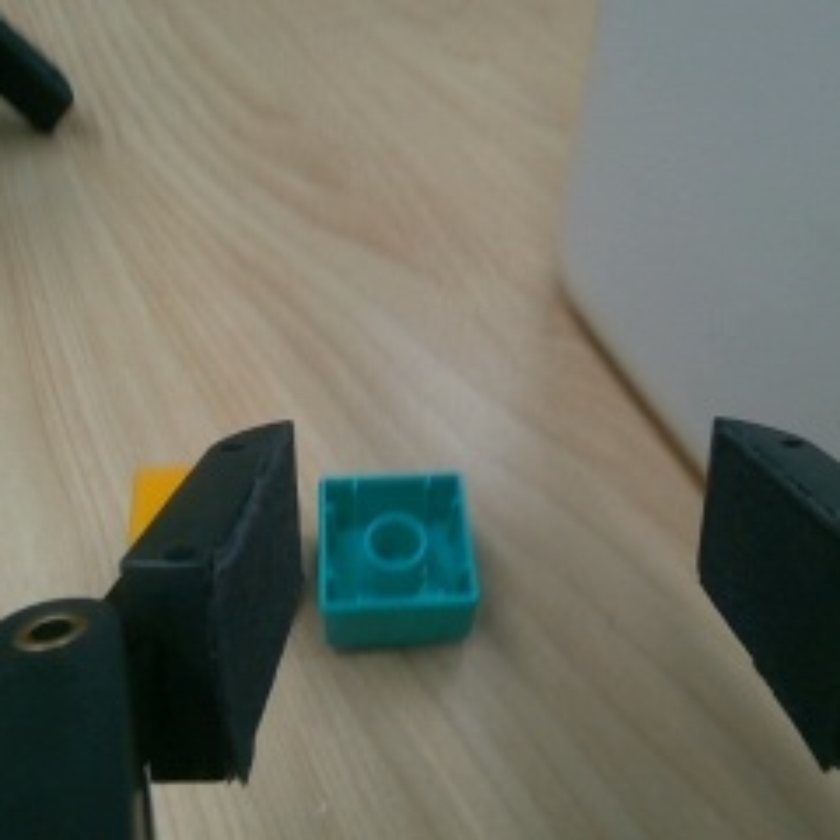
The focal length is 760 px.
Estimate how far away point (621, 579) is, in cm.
18.3
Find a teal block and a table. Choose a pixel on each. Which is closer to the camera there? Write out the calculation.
Teal block: pixel (397, 561), depth ≈ 16.6 cm
Table: pixel (12, 404), depth ≈ 20.3 cm
Depths: 16.6 < 20.3
Closer: teal block
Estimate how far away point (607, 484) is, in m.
0.20
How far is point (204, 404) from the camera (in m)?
0.21
